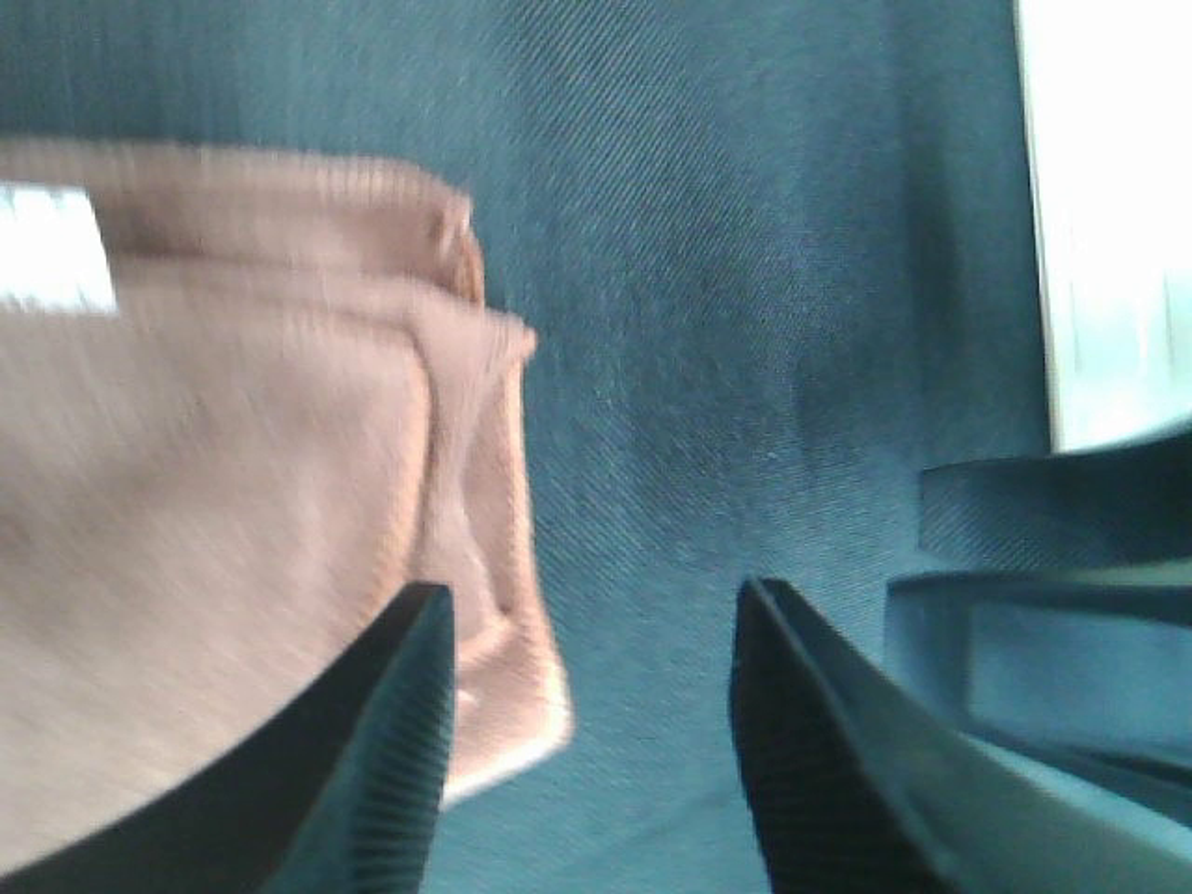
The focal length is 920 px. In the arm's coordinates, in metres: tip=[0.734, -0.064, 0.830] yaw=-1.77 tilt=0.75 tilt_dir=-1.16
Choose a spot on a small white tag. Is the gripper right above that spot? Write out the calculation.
Small white tag: at (51, 246)
Where the gripper would land: (313, 563)
Gap right in the image: about -0.049 m
Gap up in the image: about 0.061 m
Image right, in the arm's axes = (cos(yaw), sin(yaw)) = (cos(-1.77), sin(-1.77)) = (-0.198, -0.980)
Image up, in the arm's axes = (-sin(yaw), cos(yaw)) = (0.980, -0.198)
Move = gap right * image right + gap up * image up = -0.049 * (-0.198, -0.980) + 0.061 * (0.980, -0.198) = (0.069, 0.036) m
Target = tip + move = (0.734, -0.064) + (0.069, 0.036) = (0.803, -0.028) m
Distance to move = sqrt(0.069^2 + 0.036^2) = 0.078 m
Lined up (within 0.02 m)? 0.078 >= 0.02, so no
